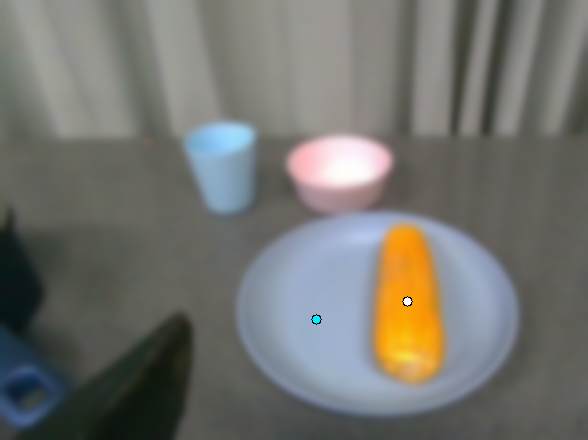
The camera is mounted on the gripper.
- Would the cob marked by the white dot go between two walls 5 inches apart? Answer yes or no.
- yes
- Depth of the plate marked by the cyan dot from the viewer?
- about 16.0 inches
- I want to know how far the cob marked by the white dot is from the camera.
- about 14.3 inches
